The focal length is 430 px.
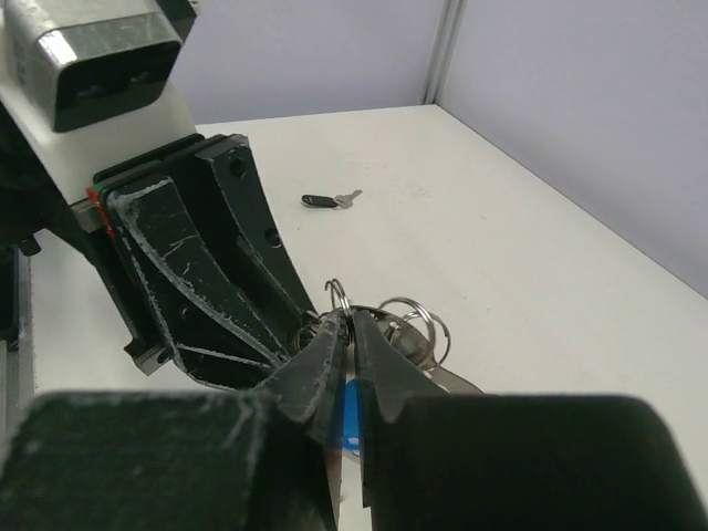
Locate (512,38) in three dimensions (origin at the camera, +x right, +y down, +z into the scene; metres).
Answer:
(0.263, -0.386, 0.715)

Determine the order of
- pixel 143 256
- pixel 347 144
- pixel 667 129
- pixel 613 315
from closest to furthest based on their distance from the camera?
pixel 143 256 → pixel 613 315 → pixel 667 129 → pixel 347 144

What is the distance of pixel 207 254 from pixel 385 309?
0.292m

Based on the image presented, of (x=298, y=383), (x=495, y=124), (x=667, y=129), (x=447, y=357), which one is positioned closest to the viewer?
(x=298, y=383)

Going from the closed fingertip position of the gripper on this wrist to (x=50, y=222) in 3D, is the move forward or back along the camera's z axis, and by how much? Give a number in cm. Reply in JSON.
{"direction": "forward", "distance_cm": 8.1}

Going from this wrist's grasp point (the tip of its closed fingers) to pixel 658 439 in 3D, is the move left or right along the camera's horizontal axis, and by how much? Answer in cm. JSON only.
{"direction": "right", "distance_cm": 2.4}

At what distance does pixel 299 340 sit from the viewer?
0.180m

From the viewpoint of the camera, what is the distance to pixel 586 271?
21.21 inches

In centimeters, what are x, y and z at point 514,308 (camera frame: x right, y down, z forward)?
(17.5, 4.3, 47.2)

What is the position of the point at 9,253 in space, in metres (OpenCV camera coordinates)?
(-0.331, -0.014, 0.407)

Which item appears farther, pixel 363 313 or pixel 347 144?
pixel 347 144

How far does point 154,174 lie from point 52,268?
34.4 cm

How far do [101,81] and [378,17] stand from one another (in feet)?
2.443

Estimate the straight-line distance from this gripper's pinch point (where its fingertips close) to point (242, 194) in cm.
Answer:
7.2

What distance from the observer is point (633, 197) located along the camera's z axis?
0.607 meters

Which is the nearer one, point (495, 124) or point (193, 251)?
point (193, 251)

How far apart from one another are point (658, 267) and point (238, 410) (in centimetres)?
67.9

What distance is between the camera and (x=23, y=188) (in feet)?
0.729

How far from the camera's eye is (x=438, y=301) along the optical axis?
46.1 centimetres

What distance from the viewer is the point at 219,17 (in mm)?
635

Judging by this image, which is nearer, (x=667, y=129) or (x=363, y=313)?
(x=363, y=313)

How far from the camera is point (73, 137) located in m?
0.147

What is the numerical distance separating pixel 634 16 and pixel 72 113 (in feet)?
2.221

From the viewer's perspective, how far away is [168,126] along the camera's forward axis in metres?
0.173

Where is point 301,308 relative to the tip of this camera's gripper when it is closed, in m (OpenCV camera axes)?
(-0.022, -0.001, 0.034)

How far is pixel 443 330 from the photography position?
42.9 centimetres

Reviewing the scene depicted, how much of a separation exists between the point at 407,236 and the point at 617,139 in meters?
0.347
